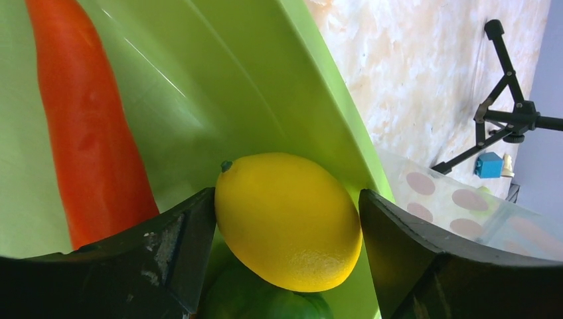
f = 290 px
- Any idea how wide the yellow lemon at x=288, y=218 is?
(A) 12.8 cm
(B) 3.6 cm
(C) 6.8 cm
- C
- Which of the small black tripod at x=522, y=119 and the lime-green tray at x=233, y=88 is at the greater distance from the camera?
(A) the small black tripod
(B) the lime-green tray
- A
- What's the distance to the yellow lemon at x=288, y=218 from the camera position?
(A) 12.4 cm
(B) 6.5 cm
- A
